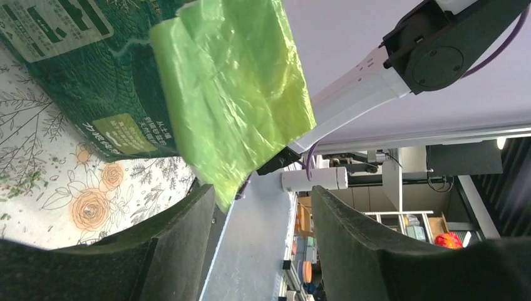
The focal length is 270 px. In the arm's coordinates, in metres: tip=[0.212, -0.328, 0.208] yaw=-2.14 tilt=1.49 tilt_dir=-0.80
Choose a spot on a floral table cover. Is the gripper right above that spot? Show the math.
Floral table cover: at (74, 197)
Spot straight below the gripper: (24, 213)
Error right in the image ≈ 0.034 m
Error up in the image ≈ 0.022 m
Image right, in the arm's axes = (cos(yaw), sin(yaw)) = (cos(-2.14), sin(-2.14)) = (-0.539, -0.842)
Image up, in the arm's axes = (-sin(yaw), cos(yaw)) = (0.842, -0.539)
Move = error right × image right + error up × image up = 0.034 × (-0.539, -0.842) + 0.022 × (0.842, -0.539) = (0.000, -0.040) m
Goal = tip + move = (0.212, -0.328) + (0.000, -0.040) = (0.212, -0.368) m
Length of the move = √(0.000² + (-0.040)²) = 0.040 m
Lined up (within 0.02 m)? 0.040 ≥ 0.02, so no
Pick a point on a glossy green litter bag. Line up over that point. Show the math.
Glossy green litter bag: at (240, 112)
Spot straight below the gripper: (24, 213)
Error right in the image ≈ 0.010 m
Error up in the image ≈ 0.061 m
Image right, in the arm's axes = (cos(yaw), sin(yaw)) = (cos(-2.14), sin(-2.14)) = (-0.539, -0.842)
Image up, in the arm's axes = (-sin(yaw), cos(yaw)) = (0.842, -0.539)
Move = error right × image right + error up × image up = 0.010 × (-0.539, -0.842) + 0.061 × (0.842, -0.539) = (0.046, -0.041) m
Goal = tip + move = (0.212, -0.328) + (0.046, -0.041) = (0.258, -0.369) m
Length of the move = √(0.046² + (-0.041)²) = 0.062 m
Lined up already (within 0.02 m)? 0.062 ≥ 0.02, so no
